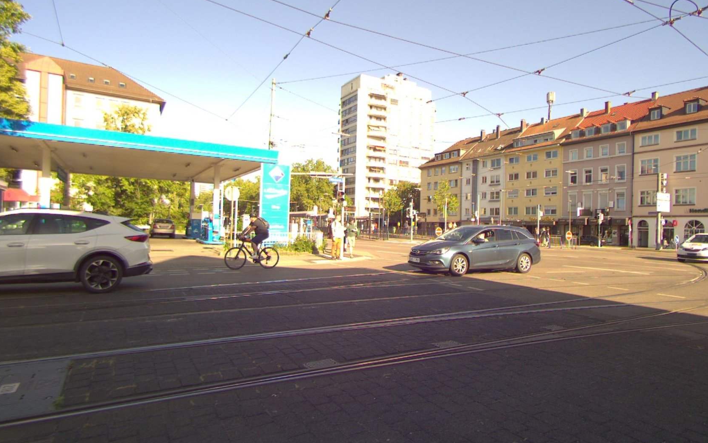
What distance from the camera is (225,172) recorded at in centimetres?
3120

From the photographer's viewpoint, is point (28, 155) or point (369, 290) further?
point (28, 155)

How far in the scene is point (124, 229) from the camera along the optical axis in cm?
813

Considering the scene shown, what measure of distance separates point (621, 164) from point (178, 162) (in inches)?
2153

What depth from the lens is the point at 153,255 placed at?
8.34m

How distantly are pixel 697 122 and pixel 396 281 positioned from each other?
5541 cm

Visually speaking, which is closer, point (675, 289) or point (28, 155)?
point (675, 289)

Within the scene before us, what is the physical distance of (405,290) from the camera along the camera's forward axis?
8.50m

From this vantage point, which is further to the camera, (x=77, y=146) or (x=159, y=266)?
(x=77, y=146)

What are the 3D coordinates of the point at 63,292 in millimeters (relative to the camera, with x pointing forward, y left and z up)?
(7423, 5110, -1202)

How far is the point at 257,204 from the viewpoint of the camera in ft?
62.0

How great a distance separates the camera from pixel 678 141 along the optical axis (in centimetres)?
4906

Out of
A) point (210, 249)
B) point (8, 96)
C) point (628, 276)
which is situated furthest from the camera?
point (8, 96)

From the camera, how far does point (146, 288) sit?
807cm

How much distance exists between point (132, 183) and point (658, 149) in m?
62.8

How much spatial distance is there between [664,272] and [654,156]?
47.4m

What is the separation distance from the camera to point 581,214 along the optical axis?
57.8 meters

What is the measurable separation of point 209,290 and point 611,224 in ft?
199

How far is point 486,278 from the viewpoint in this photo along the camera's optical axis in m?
10.5

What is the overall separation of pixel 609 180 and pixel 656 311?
57.7 m

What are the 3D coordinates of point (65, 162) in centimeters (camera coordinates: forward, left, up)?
(2859, 1956, 383)

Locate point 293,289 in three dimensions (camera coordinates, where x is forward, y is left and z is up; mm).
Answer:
(8342, 1210, -1296)

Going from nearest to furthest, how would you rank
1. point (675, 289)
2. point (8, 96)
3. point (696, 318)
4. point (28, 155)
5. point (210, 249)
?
point (696, 318) → point (675, 289) → point (210, 249) → point (28, 155) → point (8, 96)
